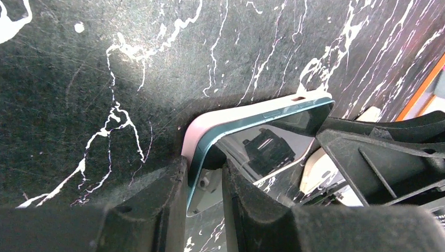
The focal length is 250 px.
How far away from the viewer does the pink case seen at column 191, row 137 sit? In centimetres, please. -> About 13.8 cm.
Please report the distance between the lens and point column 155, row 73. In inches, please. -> About 4.4 in.
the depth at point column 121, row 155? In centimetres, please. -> About 12.2 cm.
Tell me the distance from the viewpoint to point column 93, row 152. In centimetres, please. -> About 11.1 cm.
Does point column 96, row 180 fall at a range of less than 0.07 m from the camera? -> No.
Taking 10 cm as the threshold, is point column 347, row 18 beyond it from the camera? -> Yes.
